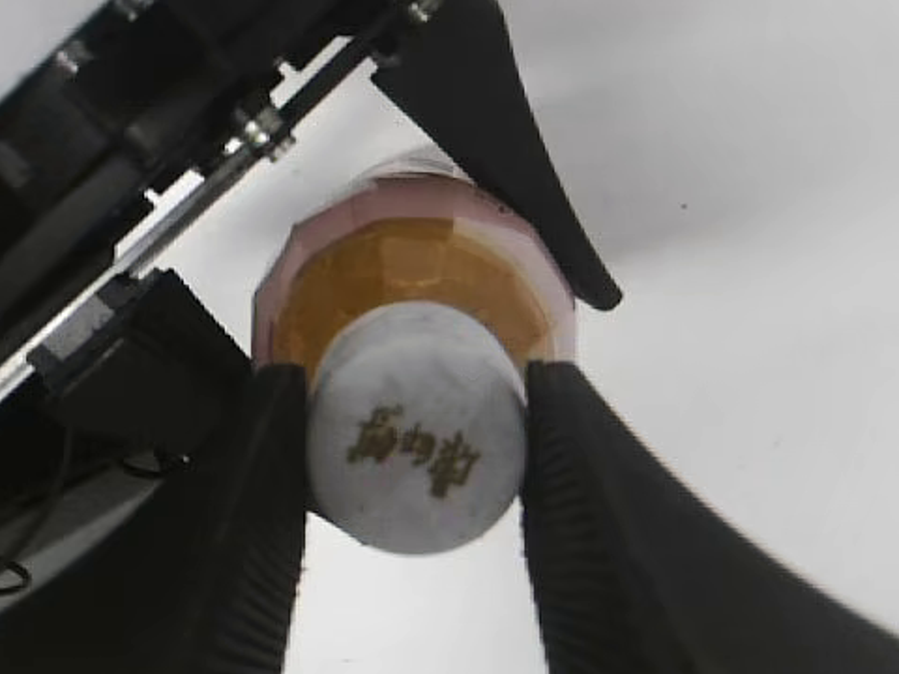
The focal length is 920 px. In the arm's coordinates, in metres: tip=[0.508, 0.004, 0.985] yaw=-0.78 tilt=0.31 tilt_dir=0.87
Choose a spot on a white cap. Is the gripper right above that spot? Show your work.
White cap: at (418, 427)
Going straight down, the gripper lands at: (418, 434)
Error right in the picture ≈ -0.001 m
Error up in the picture ≈ 0.004 m
Picture right, in the arm's axes = (cos(yaw), sin(yaw)) = (cos(-0.78), sin(-0.78)) = (0.711, -0.703)
Picture up, in the arm's axes = (-sin(yaw), cos(yaw)) = (0.703, 0.711)
Move = error right × picture right + error up × picture up = -0.001 × (0.711, -0.703) + 0.004 × (0.703, 0.711) = (0.002, 0.004) m
Goal = tip + move = (0.508, 0.004) + (0.002, 0.004) = (0.510, 0.008) m
Length of the move = √(0.002² + 0.004²) = 0.004 m
Lined up (within 0.02 m)? 0.004 < 0.02, so yes
